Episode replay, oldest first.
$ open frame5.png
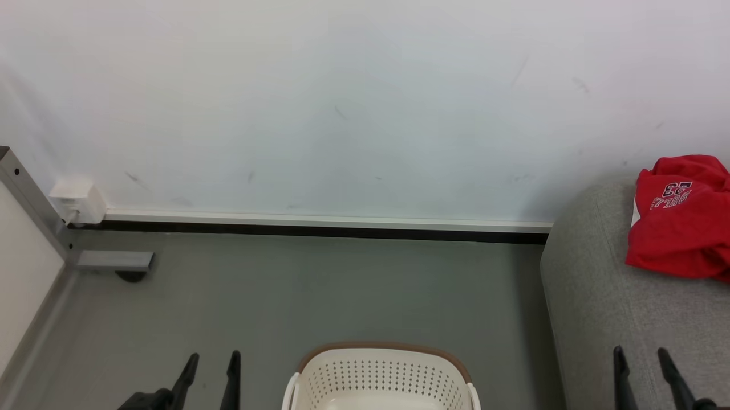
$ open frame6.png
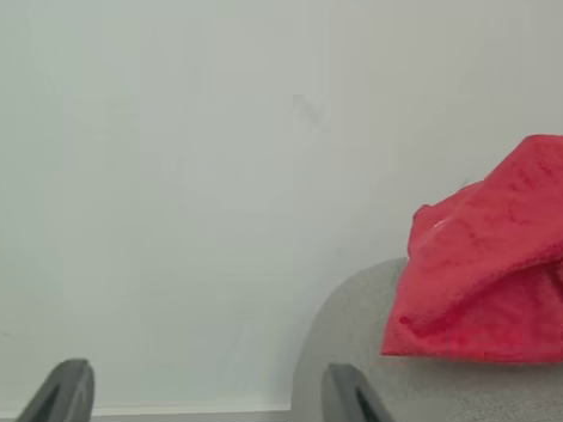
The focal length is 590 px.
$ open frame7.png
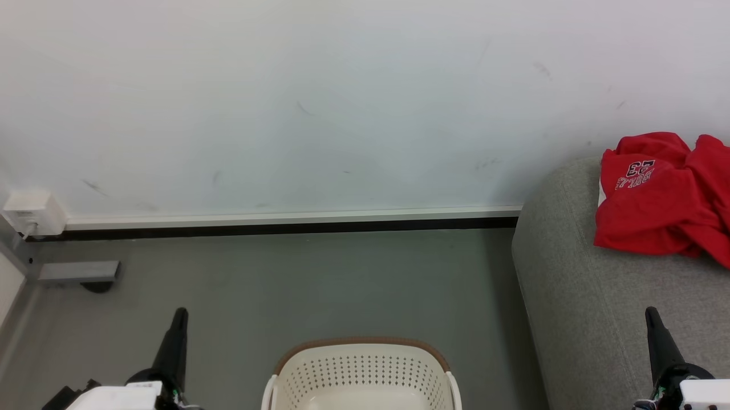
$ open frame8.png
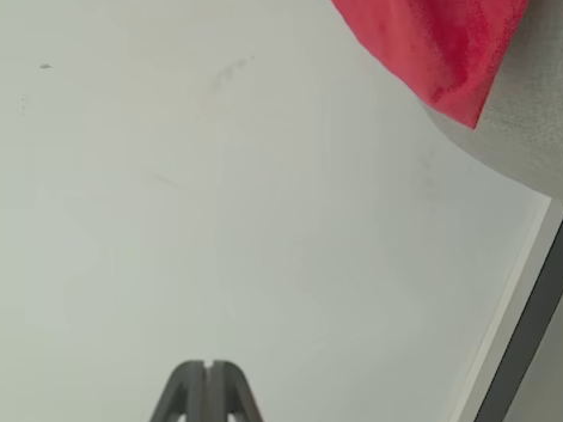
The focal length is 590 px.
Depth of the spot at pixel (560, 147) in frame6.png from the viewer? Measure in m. Along the camera's viewing axis, the spot at pixel (560, 147) in frame6.png is 0.322 m out.
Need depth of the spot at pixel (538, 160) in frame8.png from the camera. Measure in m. The range from the camera to the spot at pixel (538, 160) in frame8.png is 0.318 m.
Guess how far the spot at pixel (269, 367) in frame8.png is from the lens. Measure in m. The spot at pixel (269, 367) in frame8.png lies at roughly 0.662 m from the camera.
